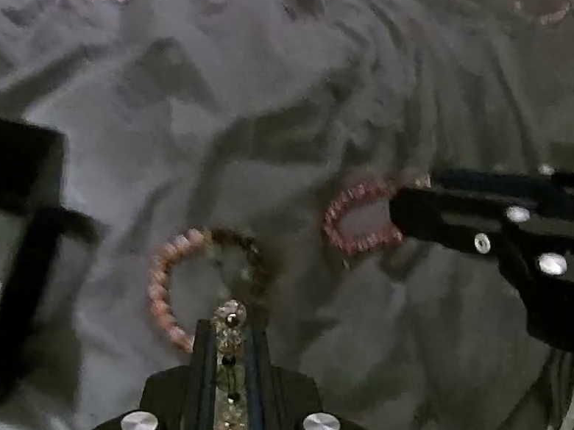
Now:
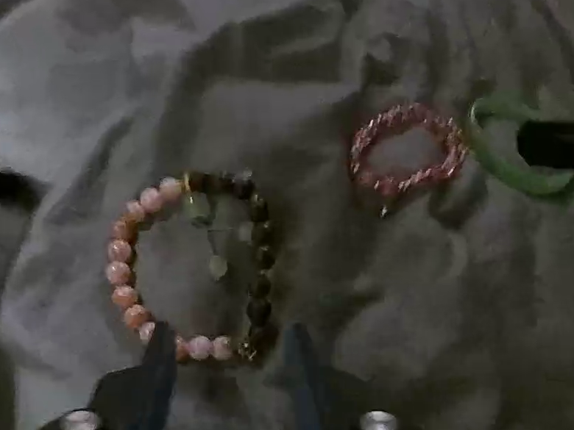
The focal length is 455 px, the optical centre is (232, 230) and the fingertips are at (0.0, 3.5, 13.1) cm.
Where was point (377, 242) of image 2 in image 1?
[340, 285]
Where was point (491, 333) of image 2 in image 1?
[417, 355]
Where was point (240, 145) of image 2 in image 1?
[246, 210]
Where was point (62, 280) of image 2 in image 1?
[117, 294]
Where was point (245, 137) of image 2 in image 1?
[250, 205]
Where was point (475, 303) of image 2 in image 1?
[407, 333]
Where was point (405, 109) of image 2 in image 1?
[373, 186]
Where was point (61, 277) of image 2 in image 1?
[116, 292]
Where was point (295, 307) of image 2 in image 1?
[277, 324]
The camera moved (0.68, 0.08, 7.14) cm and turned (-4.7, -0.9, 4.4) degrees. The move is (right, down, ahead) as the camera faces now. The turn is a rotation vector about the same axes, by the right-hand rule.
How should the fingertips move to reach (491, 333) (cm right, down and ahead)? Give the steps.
In image 1: (417, 355)
Lens distortion: too large to triangulate
Depth by eye ≈ 14.9 cm
Right of the camera ≈ 9.8 cm
Down from the camera ≈ 3.9 cm
From the fingertips = (right, down, depth) - fingertips = (9.8, 3.9, 14.9) - (0.0, 3.5, 13.1) = (9.8, 0.4, 1.8) cm
Between the fingers? no
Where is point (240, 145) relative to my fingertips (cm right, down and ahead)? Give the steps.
In image 1: (246, 210)
Lens distortion: small
Corrected for the turn = (246, 210) rotated by (4.7, 0.9, -4.4) degrees = (250, 171)
Disparity in y = 171 - 145 = 26 px
Pixels from centre = 171 - 230 = -59 px
Depth = (focal length × move down - pixels from centre × move ahead) / disparity = (455 × 0.08 - (-59) × 7.14) / 26 = (36.4 - (-421.26)) / 26 = 457.66 / 26 = 17.6 cm
Right of the camera = (x - centre x) × depth / focal length = (240 - 232) × 17.6 / 455 = 0.3 cm
Down from the camera = (y - centre y) × depth / focal length = (145 - 230) × 17.6 / 455 = -3.3 cm
From the fingertips = (right, down, depth) - fingertips = (0.3, -3.3, 17.6) - (0.0, 3.5, 13.1) = (0.3, -6.8, 4.5) cm
Between the fingers? no
